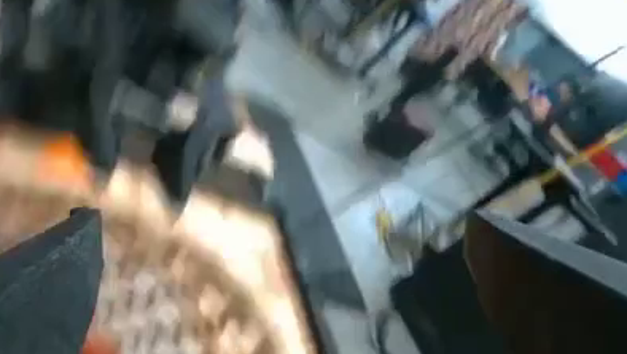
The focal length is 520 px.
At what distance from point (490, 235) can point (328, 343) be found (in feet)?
1.83

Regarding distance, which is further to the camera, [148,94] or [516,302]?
[148,94]

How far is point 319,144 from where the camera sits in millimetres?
3389

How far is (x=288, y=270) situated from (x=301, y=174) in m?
2.21

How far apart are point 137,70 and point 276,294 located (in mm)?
386

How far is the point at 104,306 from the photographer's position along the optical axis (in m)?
0.32

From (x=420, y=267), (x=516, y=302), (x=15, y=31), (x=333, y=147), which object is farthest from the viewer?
(x=333, y=147)

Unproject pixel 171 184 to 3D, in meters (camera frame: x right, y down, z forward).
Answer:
(-0.093, 0.005, 0.329)

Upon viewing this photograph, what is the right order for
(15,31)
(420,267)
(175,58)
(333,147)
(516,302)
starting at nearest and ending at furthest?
(516,302) → (15,31) → (175,58) → (420,267) → (333,147)

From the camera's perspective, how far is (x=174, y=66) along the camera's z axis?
34.6 cm

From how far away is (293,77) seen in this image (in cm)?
394.6

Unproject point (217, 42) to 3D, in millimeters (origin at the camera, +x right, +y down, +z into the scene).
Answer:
(-67, -93, 345)

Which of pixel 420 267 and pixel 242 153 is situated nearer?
pixel 242 153

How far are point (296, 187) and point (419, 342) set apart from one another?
0.94 metres

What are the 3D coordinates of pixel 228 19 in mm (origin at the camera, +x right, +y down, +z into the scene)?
(-59, -108, 345)

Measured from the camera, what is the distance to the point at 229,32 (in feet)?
1.15

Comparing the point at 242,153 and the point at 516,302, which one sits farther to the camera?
the point at 242,153

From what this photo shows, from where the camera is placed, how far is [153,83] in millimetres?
342

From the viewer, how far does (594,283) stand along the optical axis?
0.267 ft

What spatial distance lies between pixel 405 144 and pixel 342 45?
134.1 centimetres

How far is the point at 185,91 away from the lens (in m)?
0.35

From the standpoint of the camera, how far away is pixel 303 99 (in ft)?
12.25

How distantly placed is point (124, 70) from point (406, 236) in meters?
3.04
